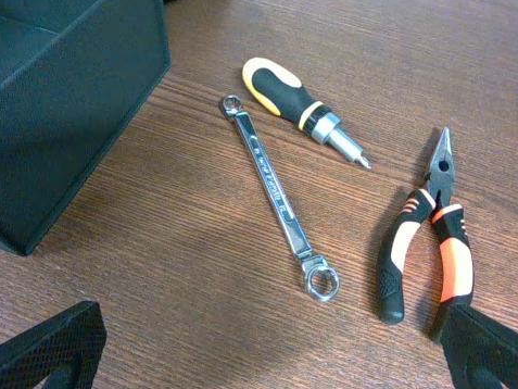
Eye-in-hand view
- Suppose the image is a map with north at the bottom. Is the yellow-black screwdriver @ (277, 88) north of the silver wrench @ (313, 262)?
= no
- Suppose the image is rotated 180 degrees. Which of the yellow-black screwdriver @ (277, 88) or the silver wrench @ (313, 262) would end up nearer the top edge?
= the silver wrench
